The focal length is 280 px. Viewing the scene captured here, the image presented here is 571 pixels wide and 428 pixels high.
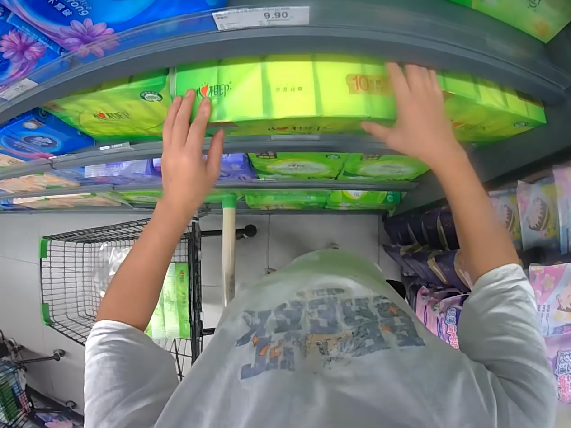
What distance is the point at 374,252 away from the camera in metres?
1.455

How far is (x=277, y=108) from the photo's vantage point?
1.113ft

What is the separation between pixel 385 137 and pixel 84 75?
18.24 inches

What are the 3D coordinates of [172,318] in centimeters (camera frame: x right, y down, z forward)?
(-37.1, 35.0, 82.4)

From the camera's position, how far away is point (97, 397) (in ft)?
0.629

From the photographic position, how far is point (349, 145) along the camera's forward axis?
63.7 cm

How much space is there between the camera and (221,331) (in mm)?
320

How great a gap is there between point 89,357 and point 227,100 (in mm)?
376

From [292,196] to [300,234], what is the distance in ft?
1.249

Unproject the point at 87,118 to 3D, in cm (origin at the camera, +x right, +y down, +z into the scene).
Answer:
(-41.1, -20.5, 45.1)

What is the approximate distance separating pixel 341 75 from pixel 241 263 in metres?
1.168

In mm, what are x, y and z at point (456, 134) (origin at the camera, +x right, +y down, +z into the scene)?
(342, -158, 463)

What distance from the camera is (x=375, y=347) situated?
0.769 ft

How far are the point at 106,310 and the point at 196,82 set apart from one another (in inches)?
12.95

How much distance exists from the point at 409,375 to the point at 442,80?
1.267 feet

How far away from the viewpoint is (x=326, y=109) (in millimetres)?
338

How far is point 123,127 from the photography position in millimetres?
518

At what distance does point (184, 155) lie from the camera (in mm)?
314
